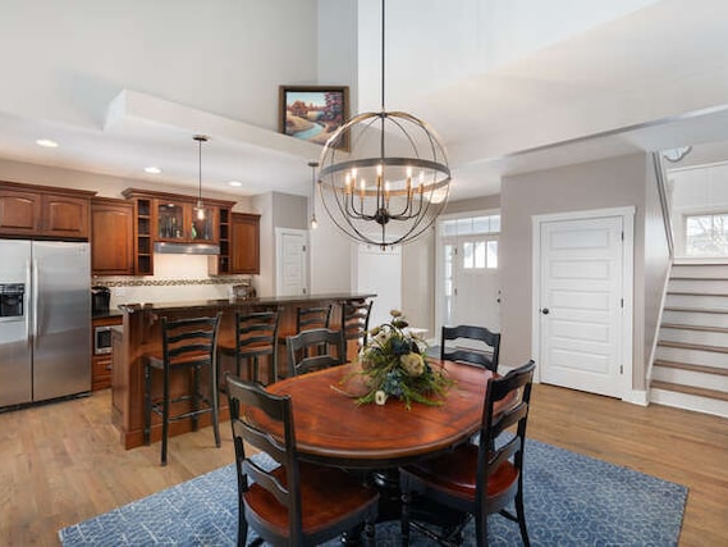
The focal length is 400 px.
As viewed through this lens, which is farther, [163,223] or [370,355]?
[163,223]

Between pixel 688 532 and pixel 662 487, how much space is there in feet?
1.47

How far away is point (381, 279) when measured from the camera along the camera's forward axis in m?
6.62

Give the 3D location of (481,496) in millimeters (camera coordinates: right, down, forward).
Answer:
(480, 910, 1650)

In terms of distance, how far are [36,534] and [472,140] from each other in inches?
176

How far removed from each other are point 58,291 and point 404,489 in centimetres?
419

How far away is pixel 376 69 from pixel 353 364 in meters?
2.88

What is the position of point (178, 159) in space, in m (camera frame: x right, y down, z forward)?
(-2.00, -1.23, 4.28)

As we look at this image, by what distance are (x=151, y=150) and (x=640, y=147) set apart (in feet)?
16.0

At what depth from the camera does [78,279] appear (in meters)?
4.28

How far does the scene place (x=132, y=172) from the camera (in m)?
4.83

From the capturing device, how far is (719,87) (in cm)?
277

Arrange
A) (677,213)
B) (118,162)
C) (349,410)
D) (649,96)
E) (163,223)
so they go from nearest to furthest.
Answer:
1. (349,410)
2. (649,96)
3. (118,162)
4. (163,223)
5. (677,213)

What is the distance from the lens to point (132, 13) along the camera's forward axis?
3554 millimetres

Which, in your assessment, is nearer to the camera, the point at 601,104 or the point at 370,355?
the point at 370,355

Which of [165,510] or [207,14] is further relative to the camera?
[207,14]

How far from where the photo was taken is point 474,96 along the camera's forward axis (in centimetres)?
333

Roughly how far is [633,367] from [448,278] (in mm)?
3214

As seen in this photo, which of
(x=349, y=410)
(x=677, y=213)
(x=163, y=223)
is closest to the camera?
(x=349, y=410)

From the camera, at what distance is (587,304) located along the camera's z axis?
4689mm

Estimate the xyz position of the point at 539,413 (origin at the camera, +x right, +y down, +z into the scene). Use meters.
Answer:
(1.74, 1.39, 4.02)

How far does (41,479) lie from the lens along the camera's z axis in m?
2.65

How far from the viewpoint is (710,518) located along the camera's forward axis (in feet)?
7.73
